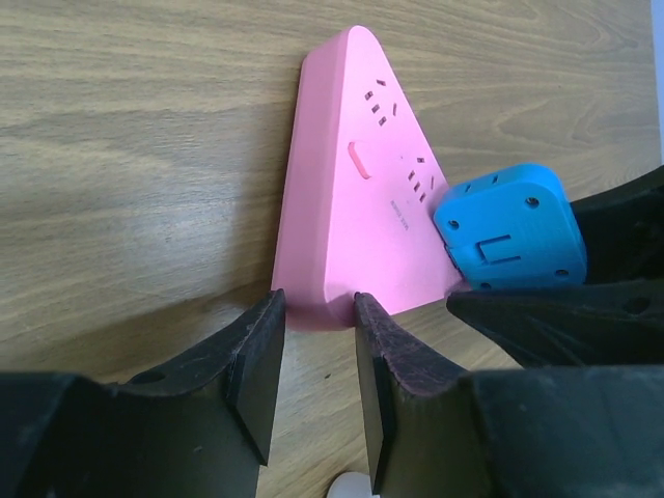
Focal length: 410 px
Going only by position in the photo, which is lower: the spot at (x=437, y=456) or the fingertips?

the spot at (x=437, y=456)

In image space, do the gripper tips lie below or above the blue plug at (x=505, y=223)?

below

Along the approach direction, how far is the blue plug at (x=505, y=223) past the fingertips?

0.042 m

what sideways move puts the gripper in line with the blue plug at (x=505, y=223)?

0.082 m right

